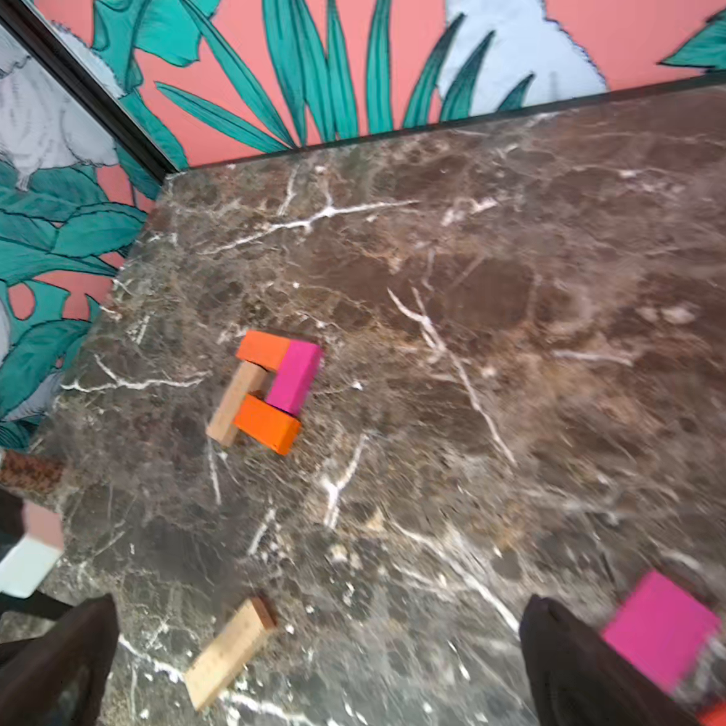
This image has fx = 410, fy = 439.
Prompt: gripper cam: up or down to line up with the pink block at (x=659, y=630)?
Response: down

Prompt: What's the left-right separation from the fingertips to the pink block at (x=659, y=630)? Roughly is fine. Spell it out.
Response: sixteen centimetres right

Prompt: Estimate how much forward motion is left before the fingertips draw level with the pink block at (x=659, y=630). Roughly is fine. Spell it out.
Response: six centimetres

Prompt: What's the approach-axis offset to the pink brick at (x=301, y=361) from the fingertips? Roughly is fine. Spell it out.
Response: twenty-seven centimetres

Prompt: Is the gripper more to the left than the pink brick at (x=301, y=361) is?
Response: no

